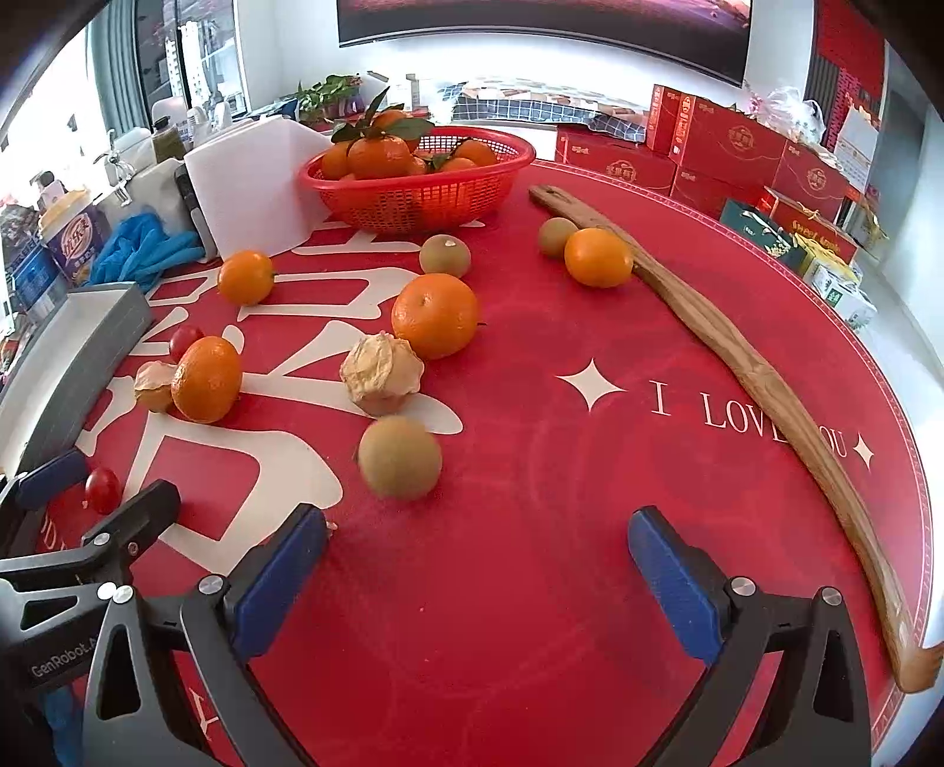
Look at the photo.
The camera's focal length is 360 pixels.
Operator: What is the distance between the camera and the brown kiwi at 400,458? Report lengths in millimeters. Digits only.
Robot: 106
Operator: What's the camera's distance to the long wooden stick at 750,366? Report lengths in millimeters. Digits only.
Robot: 146
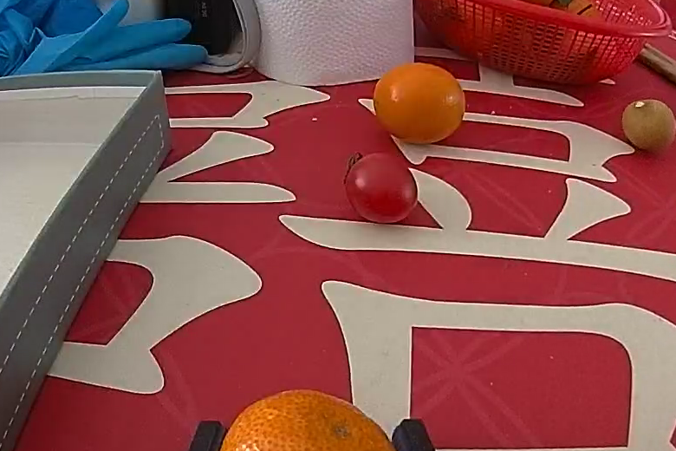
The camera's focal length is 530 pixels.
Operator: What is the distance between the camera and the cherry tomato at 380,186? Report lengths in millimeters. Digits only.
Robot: 167
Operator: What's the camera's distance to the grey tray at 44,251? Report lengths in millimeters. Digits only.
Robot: 130
